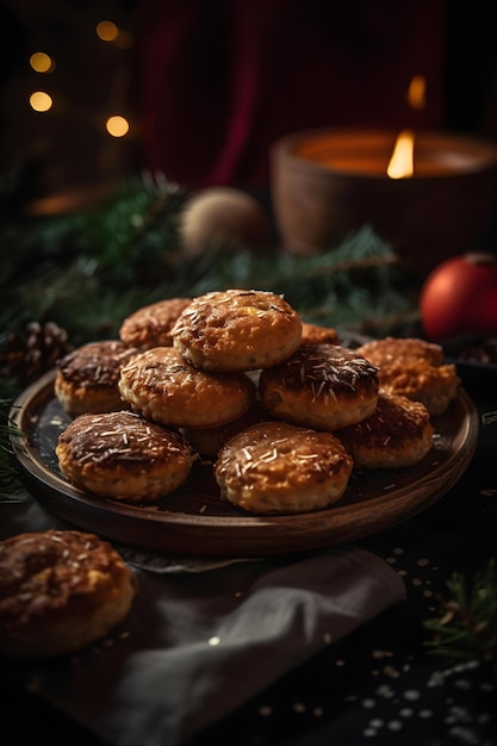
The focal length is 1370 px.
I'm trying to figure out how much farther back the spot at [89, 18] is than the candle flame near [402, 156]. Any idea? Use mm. 354 mm
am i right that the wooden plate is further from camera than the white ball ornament no
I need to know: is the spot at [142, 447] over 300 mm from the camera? yes
